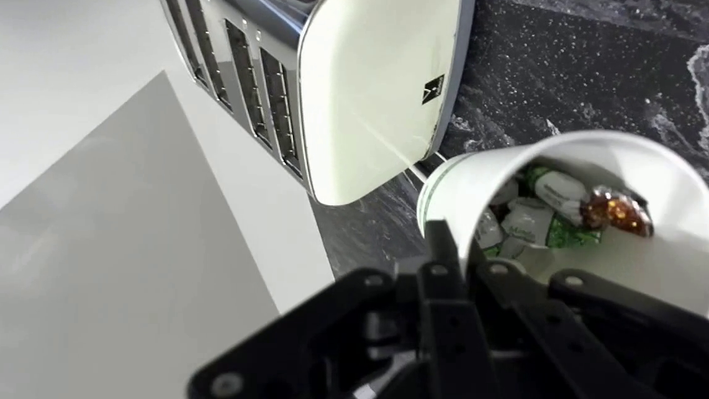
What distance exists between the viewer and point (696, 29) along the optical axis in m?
0.271

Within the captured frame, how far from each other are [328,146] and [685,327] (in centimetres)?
31.0

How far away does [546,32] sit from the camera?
347mm

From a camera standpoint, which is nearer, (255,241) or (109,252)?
(109,252)

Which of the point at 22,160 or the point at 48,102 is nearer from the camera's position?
the point at 22,160

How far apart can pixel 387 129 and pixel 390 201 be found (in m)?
0.298

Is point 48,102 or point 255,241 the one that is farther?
point 255,241

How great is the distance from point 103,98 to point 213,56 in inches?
10.95

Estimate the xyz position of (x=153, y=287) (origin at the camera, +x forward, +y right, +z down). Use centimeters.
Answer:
(72.9, -32.0, 14.0)

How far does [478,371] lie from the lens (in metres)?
0.080

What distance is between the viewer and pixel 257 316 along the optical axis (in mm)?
1022

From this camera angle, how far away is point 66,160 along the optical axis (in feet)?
1.890

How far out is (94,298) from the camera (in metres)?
0.633

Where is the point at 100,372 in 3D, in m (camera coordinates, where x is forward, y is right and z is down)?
(0.652, -0.360, 0.246)

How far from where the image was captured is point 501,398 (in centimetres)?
7.4

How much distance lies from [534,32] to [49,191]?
566 mm

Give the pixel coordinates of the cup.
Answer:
(475,168)

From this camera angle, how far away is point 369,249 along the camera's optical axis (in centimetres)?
88.7
